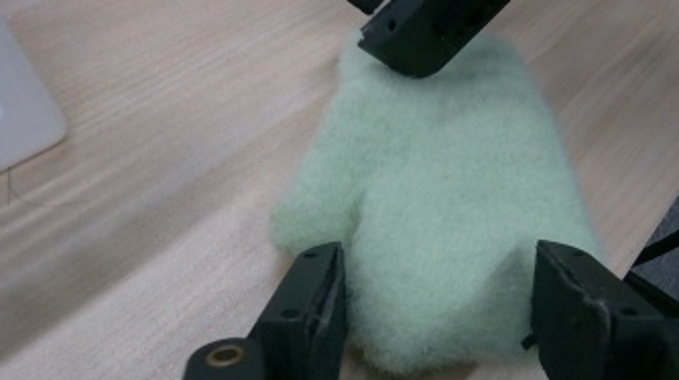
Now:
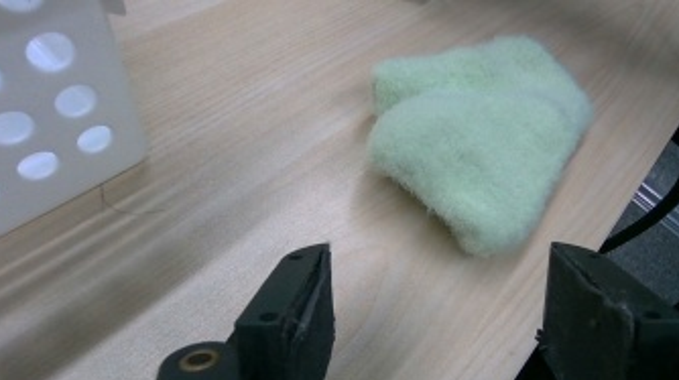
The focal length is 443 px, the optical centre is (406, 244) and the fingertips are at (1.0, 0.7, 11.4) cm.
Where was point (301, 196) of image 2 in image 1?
[263, 181]
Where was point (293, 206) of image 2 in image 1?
[252, 194]
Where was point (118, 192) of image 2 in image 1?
[31, 178]
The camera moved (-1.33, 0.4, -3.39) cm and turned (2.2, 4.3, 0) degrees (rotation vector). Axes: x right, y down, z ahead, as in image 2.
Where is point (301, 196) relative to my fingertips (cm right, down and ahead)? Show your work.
Same point in image 1: (263, 181)
Lens distortion: small
Corrected for the turn = (263, 181) rotated by (-2.2, -4.3, 0) degrees = (226, 197)
Parallax in x = 226 - 301 = -75 px
Pixels from centre = 226 - 406 = -180 px
Depth = (focal length × move right - pixels from centre × move ahead) / parallax = (443 × (-1.33) - (-180) × (-3.39)) / (-75) = (-589.19 - 610.2) / (-75) = -1199.39 / (-75) = 16.0 cm
Right of the camera = (x - centre x) × depth / focal length = (301 - 406) × 16.0 / 443 = -3.8 cm
Down from the camera = (y - centre y) × depth / focal length = (196 - 244) × 16.0 / 443 = -1.7 cm
From the fingertips = (right, down, depth) - fingertips = (-3.8, -1.7, 16.0) - (1.0, 0.7, 11.4) = (-4.8, -2.4, 4.6) cm
Between the fingers? no
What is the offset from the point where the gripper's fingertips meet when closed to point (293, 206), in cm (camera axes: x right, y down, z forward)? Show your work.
Same point in image 1: (252, 194)
Lens distortion: small
Corrected for the turn = (252, 194) rotated by (-2.2, -4.3, 0) degrees = (214, 210)
Parallax in x = 214 - 293 = -79 px
Pixels from centre = 214 - 406 = -192 px
Depth = (focal length × move right - pixels from centre × move ahead) / parallax = (443 × (-1.33) - (-192) × (-3.39)) / (-79) = (-589.19 - 650.88) / (-79) = -1240.07 / (-79) = 15.7 cm
Right of the camera = (x - centre x) × depth / focal length = (293 - 406) × 15.7 / 443 = -4.0 cm
Down from the camera = (y - centre y) × depth / focal length = (206 - 244) × 15.7 / 443 = -1.3 cm
From the fingertips = (right, down, depth) - fingertips = (-4.0, -1.3, 15.7) - (1.0, 0.7, 11.4) = (-5.0, -2.0, 4.3) cm
Between the fingers? no
